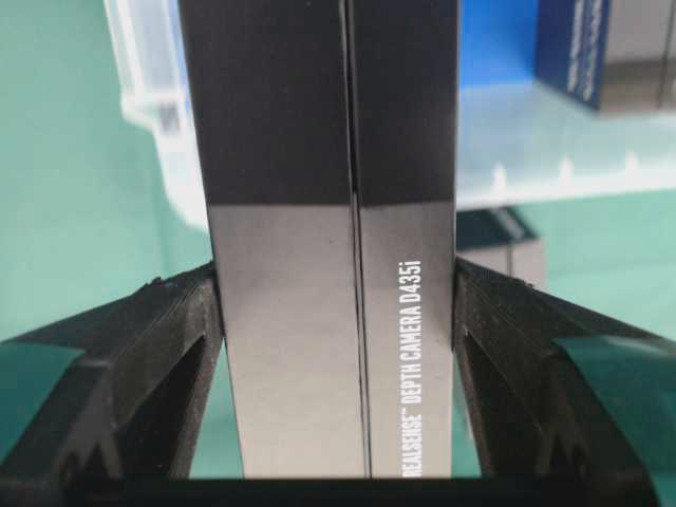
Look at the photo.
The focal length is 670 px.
From the camera's point of view, is the box at 333,211 or point 62,98 farther away?
point 62,98
i need the depth for point 25,326
A rough figure will do. Say it as you would aloud.
forty-eight centimetres
If I'm looking through this camera, how far away is point 58,280? A rough figure will do. Say it as you would aloud.
forty-seven centimetres
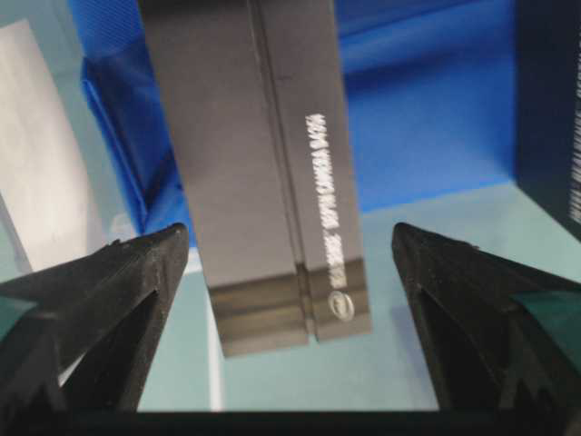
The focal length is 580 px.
From the camera's point of view, is the box at 264,181 or point 415,306 farther away?
the box at 264,181
i need the depth for point 339,318
A rough figure will do. Say it as you would aloud.
twenty-one centimetres
If I'm looking through this camera, how far away is point 566,397? A rough figure will do. Say it as you would aloud.
eight centimetres
